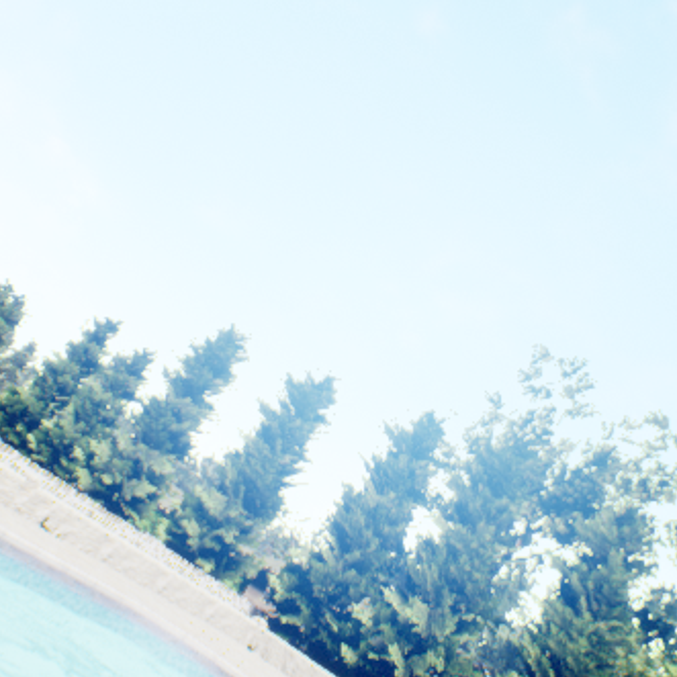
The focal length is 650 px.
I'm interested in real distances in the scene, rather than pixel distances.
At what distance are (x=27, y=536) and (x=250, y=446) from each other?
17.1 m

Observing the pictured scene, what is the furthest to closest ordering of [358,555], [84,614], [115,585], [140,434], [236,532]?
[140,434] > [236,532] > [358,555] > [115,585] > [84,614]

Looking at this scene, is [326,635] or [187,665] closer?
[187,665]

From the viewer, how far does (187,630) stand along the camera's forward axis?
17.6m

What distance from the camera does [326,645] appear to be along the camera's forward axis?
1127 inches

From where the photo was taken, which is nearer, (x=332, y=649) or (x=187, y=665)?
(x=187, y=665)

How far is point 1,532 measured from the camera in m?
13.8

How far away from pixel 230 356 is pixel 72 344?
16311 millimetres

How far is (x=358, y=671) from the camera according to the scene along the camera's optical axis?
23.9 metres

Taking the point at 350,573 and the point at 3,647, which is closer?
the point at 3,647

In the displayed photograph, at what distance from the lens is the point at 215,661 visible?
16.2 m

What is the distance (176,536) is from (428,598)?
1244 cm

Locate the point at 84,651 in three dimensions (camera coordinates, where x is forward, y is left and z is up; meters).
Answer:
(15.52, 5.52, -6.84)

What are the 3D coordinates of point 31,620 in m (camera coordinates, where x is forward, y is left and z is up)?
(14.59, 6.28, -5.78)

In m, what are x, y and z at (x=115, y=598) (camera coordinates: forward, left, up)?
(15.83, 4.99, -5.84)

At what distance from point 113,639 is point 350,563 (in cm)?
1407

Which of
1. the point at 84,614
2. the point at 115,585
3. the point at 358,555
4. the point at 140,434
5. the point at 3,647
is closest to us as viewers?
the point at 3,647

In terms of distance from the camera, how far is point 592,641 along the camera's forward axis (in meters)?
20.9

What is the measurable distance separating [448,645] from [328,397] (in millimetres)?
14036

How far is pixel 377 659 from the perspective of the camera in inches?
939

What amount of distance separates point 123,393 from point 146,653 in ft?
104

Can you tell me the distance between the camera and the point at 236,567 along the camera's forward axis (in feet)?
104

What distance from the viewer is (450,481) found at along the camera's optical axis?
86.1ft
